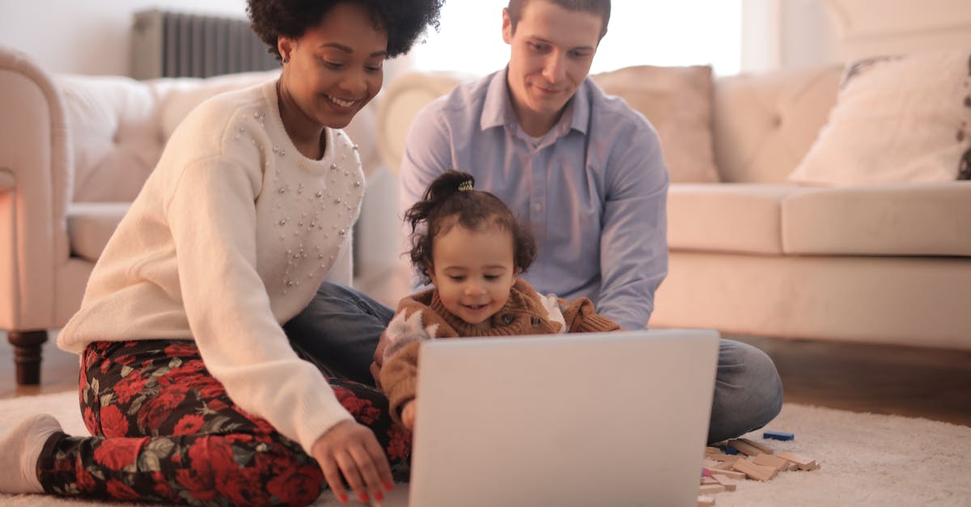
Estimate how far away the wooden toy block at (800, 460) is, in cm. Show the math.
Edge pixels: (777, 454), (817, 467)
Physical span ~ 6.3 cm
Apparent span = sqrt((817 - 777)**2 + (467 - 454)**2) = 42 px
Focal length ~ 1070 px
Distance from the camera = focal length * physical span / apparent span = 1070 * 6.3 / 42 = 160.5 cm
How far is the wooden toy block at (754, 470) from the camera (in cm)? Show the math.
Edge pixels: (732, 464), (774, 476)
Physical span ~ 6.3 cm
Apparent span = sqrt((774 - 732)**2 + (476 - 464)**2) = 44 px
Distance from the camera = focal length * physical span / apparent span = 1070 * 6.3 / 44 = 153.2 cm
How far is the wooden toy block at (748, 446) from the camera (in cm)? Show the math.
Edge pixels: (729, 440), (762, 453)
Physical span ~ 5.5 cm
Apparent span = sqrt((762 - 729)**2 + (453 - 440)**2) = 35 px
Distance from the camera = focal length * physical span / apparent span = 1070 * 5.5 / 35 = 168.1 cm
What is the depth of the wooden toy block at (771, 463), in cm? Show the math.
Edge pixels: (754, 457), (789, 467)
Physical span ~ 5.4 cm
Apparent span = sqrt((789 - 754)**2 + (467 - 457)**2) = 36 px
Distance from the camera = focal length * physical span / apparent span = 1070 * 5.4 / 36 = 160.5 cm
